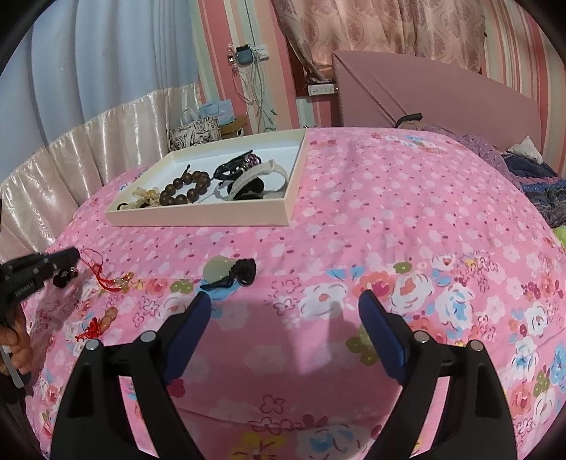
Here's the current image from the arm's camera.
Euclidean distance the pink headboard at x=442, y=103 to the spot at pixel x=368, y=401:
141 cm
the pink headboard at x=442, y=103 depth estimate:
82 cm
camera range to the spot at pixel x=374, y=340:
9 cm
